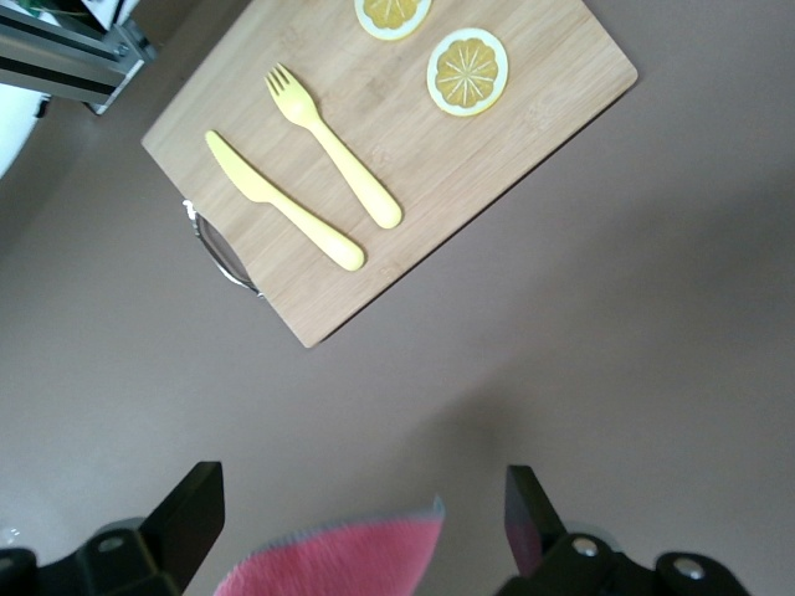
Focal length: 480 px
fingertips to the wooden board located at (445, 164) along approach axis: 8.6in
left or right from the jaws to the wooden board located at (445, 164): right
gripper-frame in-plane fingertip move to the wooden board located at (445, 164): right 1.8in / up 5.4in
